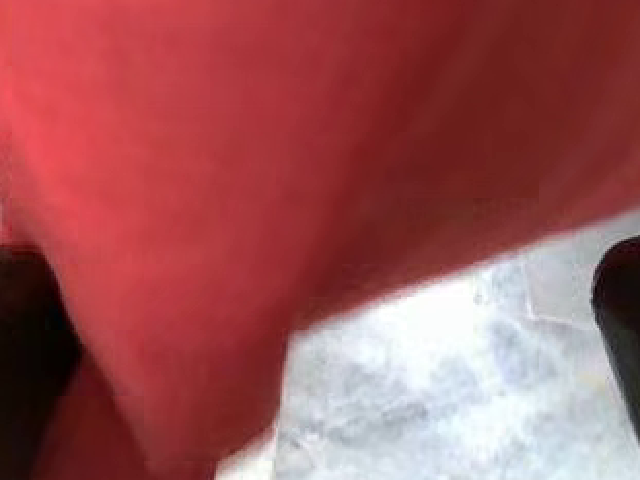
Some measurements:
The scene depth at the spot at column 227, row 93 is 0.062 m.
The estimated distance from the spot at column 66, row 427 to the spot at column 227, row 93 is 0.038 m.
Relative to the camera, the spot at column 103, row 139 sits at a depth of 0.068 m.
